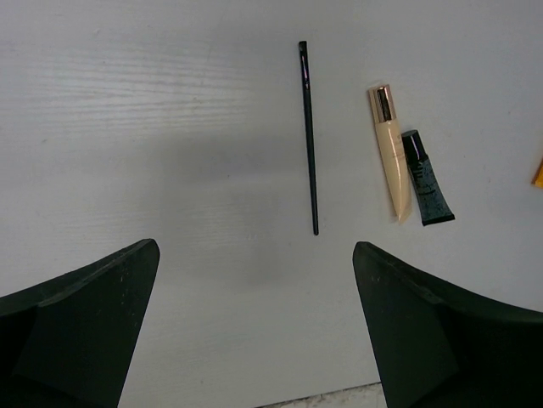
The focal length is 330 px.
- how far apart the spot at pixel <51, 145> and the spot at pixel <167, 303>
Give it in cm. Roughly is fine. Answer in JSON.
- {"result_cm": 15}
- What distance separates the spot at pixel <51, 145> from the camera (cm)? Roughly is fine. Answer in JSON.
- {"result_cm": 24}
- Need the closer of the spot at pixel <167, 303> and the spot at pixel <32, 352> to the camera. Answer in JSON.
- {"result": "spot at pixel <32, 352>"}
- How far does the spot at pixel <490, 52> sit from the spot at pixel <32, 352> (cm)? Roughly is fine. Answer in JSON.
- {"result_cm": 39}
- Say the depth of the spot at pixel <326, 42>. Give it in cm. Roughly is fine. Answer in JSON.
- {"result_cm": 27}
